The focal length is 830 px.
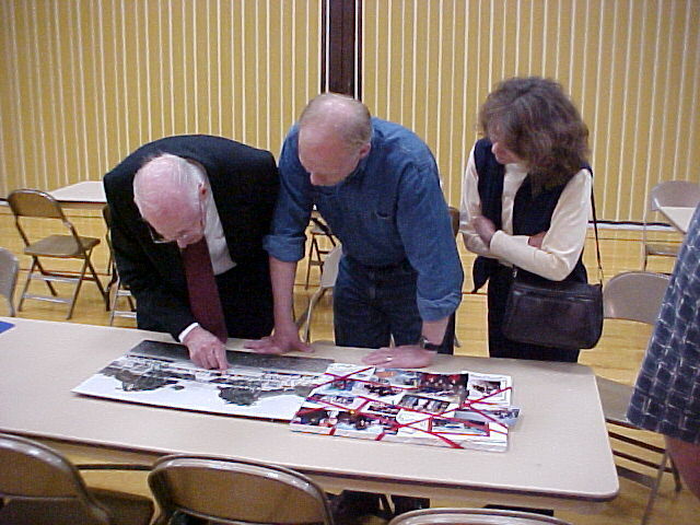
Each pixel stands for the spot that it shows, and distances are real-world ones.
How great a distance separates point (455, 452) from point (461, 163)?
6.21 meters

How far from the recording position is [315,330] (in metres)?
4.91

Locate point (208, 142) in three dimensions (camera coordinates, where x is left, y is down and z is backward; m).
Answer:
(0.40, -0.34, -2.37)

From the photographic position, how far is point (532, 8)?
7.26 m

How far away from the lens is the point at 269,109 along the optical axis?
801cm

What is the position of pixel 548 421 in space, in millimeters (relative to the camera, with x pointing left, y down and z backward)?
(-446, 358, -1867)

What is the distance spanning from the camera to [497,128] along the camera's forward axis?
226cm

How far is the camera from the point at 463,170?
7.77m

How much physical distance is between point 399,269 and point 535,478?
1005 millimetres

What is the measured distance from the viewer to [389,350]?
2252 millimetres

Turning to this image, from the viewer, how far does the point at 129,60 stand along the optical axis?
8.16m

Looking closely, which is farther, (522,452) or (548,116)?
(548,116)

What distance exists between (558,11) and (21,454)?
6.59m

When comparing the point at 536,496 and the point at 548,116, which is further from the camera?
the point at 548,116

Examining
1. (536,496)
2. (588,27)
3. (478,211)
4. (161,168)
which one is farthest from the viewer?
(588,27)

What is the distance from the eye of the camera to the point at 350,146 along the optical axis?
2.01m

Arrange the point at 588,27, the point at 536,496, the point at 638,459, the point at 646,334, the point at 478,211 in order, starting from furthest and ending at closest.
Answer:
the point at 588,27 > the point at 646,334 > the point at 638,459 > the point at 478,211 > the point at 536,496

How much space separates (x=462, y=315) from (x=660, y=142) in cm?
320

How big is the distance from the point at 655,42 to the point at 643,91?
421 millimetres

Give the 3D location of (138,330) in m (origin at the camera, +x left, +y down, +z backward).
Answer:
(0.63, 0.20, -2.48)

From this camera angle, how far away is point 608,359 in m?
4.42

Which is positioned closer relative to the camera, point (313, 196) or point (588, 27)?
point (313, 196)

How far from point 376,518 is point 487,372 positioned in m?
0.82
